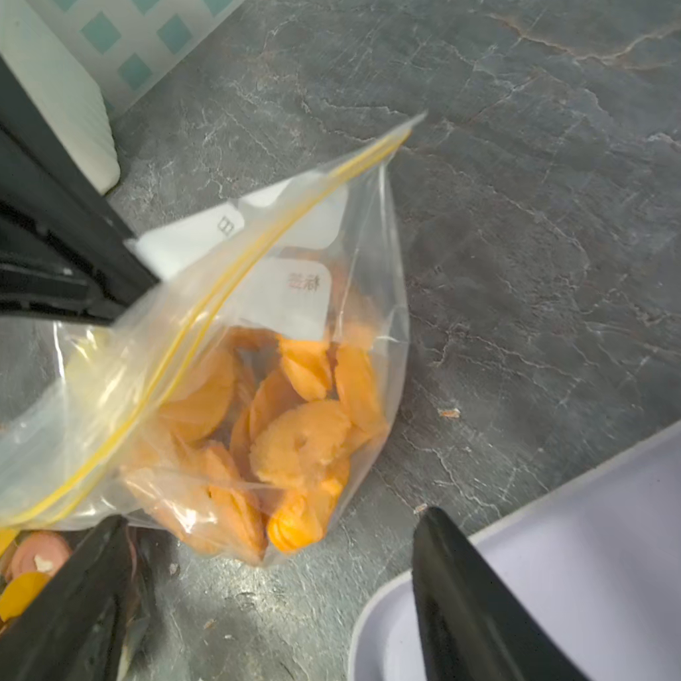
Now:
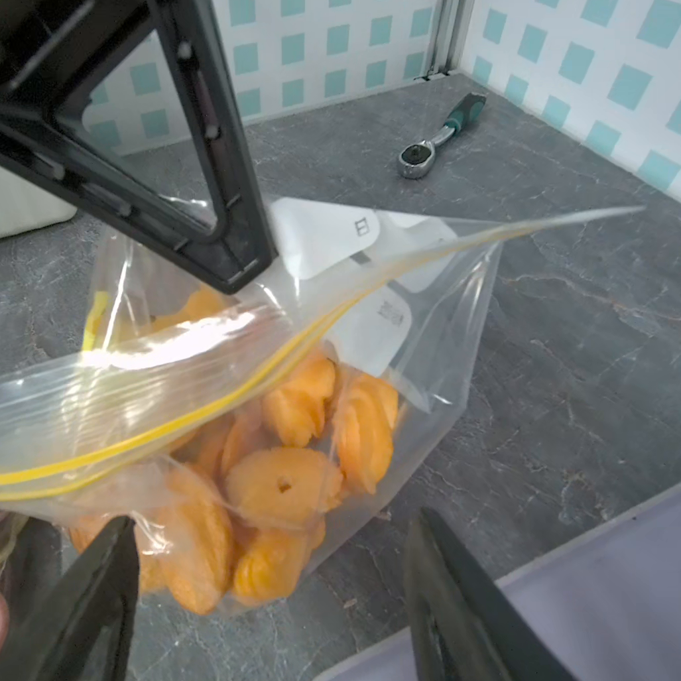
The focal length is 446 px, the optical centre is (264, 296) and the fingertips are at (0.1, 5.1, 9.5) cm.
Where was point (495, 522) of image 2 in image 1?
[592, 398]
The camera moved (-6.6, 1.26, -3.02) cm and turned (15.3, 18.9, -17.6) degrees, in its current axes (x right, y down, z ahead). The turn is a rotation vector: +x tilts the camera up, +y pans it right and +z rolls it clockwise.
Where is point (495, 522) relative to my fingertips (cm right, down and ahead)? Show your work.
Match in image 1: (592, 398)
Lens distortion: small
Without the rotation = (592, 398) rotated by (-15.3, -18.9, 17.6) degrees = (371, 579)
Disparity in x = 371 - 495 = -124 px
Pixels from centre = 371 - 264 = 107 px
Depth = (focal length · move right - pixels from centre · move ahead) / disparity = (446 · (-6.6) - 107 · (-3.02)) / (-124) = (-2943.6 - (-323.14)) / (-124) = -2620.46 / (-124) = 21.1 cm
Right of the camera ≈ 10.9 cm
Down from the camera ≈ 10.0 cm
From the fingertips = (right, down, depth) - fingertips = (10.9, 10.0, 21.1) - (0.1, 5.1, 9.5) = (10.8, 4.9, 11.6) cm
Between the fingers? no
